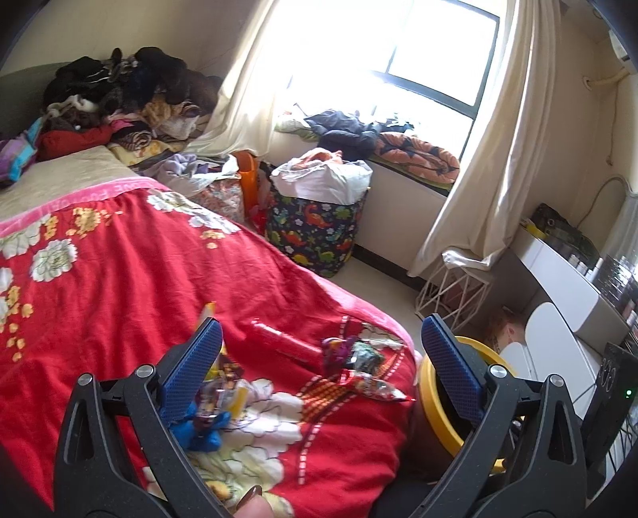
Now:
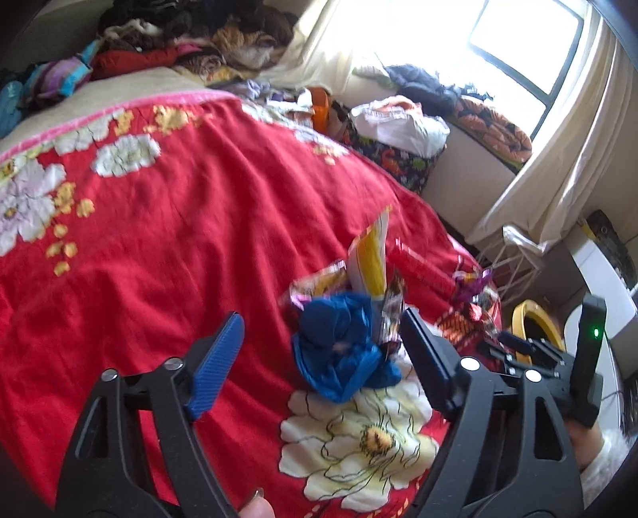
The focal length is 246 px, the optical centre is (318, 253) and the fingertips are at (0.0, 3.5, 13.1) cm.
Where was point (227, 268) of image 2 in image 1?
[109, 360]
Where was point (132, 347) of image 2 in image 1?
[58, 411]
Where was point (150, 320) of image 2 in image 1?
[66, 395]
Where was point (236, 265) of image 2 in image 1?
[115, 357]
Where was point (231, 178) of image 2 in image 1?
[121, 281]
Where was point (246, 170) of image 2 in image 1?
[129, 273]
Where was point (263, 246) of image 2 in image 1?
[130, 342]
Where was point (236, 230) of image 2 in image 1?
[118, 328]
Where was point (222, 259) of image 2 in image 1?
[105, 353]
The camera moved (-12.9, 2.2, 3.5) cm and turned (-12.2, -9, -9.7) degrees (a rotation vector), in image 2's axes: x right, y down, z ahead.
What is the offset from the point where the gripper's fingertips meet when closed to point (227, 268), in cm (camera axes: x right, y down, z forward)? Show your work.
Match in image 1: (109, 360)
Lens distortion: too large to triangulate
Estimated depth ≈ 17.4 cm
Right of the camera ≈ -6.8 cm
Down from the camera ≈ 1.1 cm
Offset = (right, down, depth) − fingertips = (-6.8, 1.1, 17.4) − (0.0, 3.5, 13.1) = (-6.8, -2.4, 4.3) cm
Between the fingers? no
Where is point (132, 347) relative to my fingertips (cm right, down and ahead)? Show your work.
Match in image 1: (58, 411)
Lens distortion: too large to triangulate
Estimated depth ≈ 11.1 cm
Right of the camera ≈ -11.5 cm
Down from the camera ≈ 5.8 cm
Offset = (right, down, depth) − fingertips = (-11.5, 5.8, 11.1) − (0.0, 3.5, 13.1) = (-11.5, 2.3, -2.0) cm
Between the fingers? no
